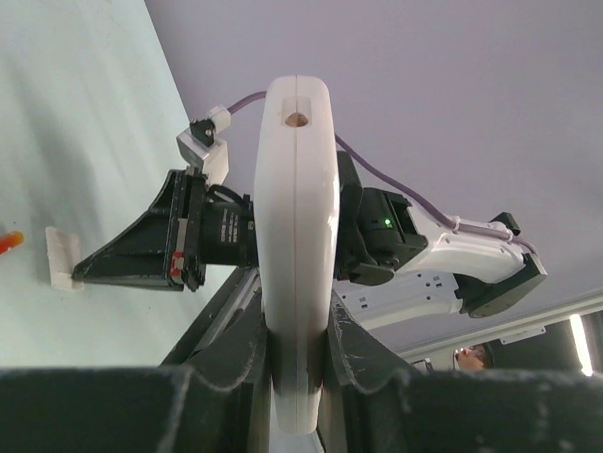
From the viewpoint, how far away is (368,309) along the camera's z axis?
52.6cm

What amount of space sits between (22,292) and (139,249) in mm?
85

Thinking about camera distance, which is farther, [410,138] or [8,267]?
[410,138]

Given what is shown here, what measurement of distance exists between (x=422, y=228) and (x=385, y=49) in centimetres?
53.3

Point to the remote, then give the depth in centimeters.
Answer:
[295,221], 7.9 centimeters

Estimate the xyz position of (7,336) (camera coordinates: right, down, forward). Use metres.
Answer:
(-0.189, 0.071, 0.249)

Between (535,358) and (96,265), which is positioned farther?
(535,358)

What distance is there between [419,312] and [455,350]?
546mm

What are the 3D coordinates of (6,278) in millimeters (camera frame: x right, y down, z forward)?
(-199, 35, 261)

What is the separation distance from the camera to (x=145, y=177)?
0.509m

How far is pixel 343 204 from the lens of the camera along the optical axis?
1.025ft

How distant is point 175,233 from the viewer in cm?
32.3

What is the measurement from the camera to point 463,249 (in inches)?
16.09

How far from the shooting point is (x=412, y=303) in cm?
51.6

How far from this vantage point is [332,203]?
3.16 inches

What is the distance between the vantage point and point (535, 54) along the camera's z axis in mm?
756

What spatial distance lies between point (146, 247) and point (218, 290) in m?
0.317

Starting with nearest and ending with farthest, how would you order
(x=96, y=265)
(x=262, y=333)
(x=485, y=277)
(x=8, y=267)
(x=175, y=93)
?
(x=262, y=333) → (x=8, y=267) → (x=96, y=265) → (x=485, y=277) → (x=175, y=93)
